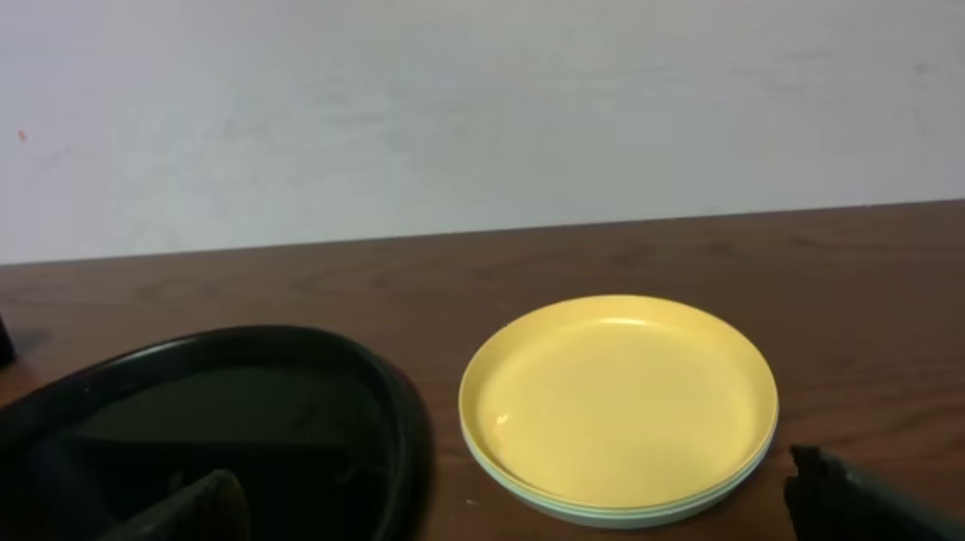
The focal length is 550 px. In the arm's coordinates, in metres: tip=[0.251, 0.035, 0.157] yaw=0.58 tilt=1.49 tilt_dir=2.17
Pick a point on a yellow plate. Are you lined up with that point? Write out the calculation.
Yellow plate: pixel (618, 398)
Where the gripper would land if lowered vertically: below the image
Gap right in the image ≈ 0.052 m
Gap up in the image ≈ 0.216 m
Image right, in the arm's axes = (cos(yaw), sin(yaw)) = (cos(0.58), sin(0.58)) = (0.836, 0.548)
Image up, in the arm's axes = (-sin(yaw), cos(yaw)) = (-0.548, 0.836)
Move = gap right × image right + gap up × image up = 0.052 × (0.836, 0.548) + 0.216 × (-0.548, 0.836) = (-0.075, 0.209) m
New position = tip + move = (0.251, 0.035) + (-0.075, 0.209) = (0.176, 0.244) m
Length of the move = √((-0.075)² + 0.209²) = 0.222 m
Lined up (within 0.02 m)? 0.222 ≥ 0.02, so no
